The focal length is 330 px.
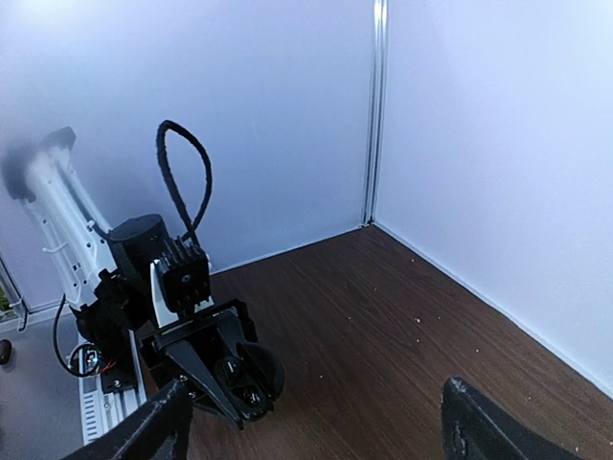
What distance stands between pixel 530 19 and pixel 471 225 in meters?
0.468

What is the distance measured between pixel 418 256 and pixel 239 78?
2.008 ft

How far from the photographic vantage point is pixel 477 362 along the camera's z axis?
515mm

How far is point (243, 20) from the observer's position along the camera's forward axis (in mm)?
576

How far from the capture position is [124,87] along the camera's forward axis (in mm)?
517

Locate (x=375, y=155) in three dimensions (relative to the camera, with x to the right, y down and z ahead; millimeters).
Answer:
(187, -208, 910)

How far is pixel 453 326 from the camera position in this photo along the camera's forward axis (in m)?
0.601

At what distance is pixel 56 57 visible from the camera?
16.25 inches

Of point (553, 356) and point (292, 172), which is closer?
point (553, 356)

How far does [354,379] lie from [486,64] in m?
0.656

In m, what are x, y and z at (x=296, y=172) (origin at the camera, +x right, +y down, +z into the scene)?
(-0.037, -0.143, 0.820)

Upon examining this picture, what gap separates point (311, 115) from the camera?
0.769 meters

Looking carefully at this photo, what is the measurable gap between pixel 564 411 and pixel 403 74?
83.0 cm

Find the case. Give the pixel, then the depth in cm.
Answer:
[239,380], 19.6 cm

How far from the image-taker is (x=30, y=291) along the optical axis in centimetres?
55.4

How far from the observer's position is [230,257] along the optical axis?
2.700 ft

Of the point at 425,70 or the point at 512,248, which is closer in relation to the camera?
the point at 512,248

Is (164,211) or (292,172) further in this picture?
(292,172)
